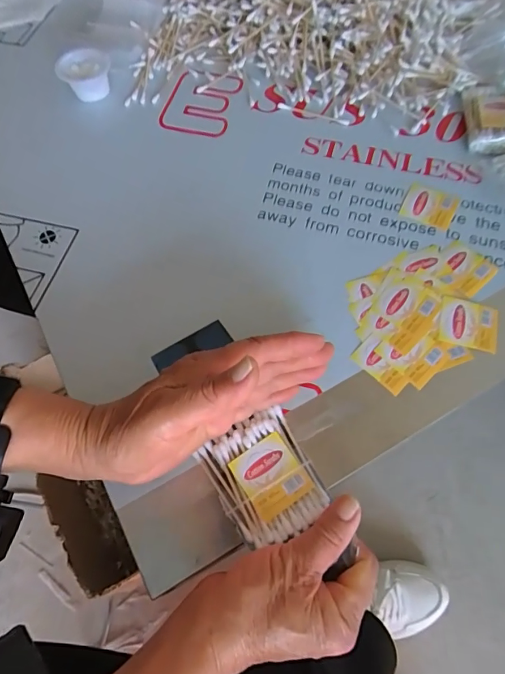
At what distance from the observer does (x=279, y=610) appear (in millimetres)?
229

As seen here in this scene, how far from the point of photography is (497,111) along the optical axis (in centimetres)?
40.1

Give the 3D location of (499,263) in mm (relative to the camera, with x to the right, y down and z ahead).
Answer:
(203, -60, 356)

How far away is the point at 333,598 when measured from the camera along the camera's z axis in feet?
0.797

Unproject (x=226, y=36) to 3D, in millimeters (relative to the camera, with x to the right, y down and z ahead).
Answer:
(-27, -320, 462)

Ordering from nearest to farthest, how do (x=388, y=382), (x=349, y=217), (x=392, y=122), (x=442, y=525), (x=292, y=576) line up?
(x=292, y=576)
(x=388, y=382)
(x=349, y=217)
(x=392, y=122)
(x=442, y=525)

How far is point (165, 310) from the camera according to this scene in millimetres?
509

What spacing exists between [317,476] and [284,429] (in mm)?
38

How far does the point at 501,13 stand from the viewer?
1.440ft

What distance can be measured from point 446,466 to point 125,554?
0.540 meters

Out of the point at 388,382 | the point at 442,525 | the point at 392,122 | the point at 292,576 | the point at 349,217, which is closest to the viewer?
the point at 292,576

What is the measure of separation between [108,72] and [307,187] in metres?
0.254

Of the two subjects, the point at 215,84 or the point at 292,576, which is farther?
the point at 215,84

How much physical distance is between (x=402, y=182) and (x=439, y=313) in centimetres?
13.6

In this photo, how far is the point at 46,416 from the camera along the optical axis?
0.779ft

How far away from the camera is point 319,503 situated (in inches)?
10.85

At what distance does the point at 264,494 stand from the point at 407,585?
468 millimetres

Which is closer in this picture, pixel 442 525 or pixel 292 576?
pixel 292 576

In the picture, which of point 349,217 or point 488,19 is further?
point 488,19

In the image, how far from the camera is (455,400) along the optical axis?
0.310 meters

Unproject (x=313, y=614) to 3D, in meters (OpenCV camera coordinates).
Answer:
(0.033, 0.150, 0.234)

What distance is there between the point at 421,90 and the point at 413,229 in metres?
0.168

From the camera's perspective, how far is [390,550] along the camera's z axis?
68.1cm
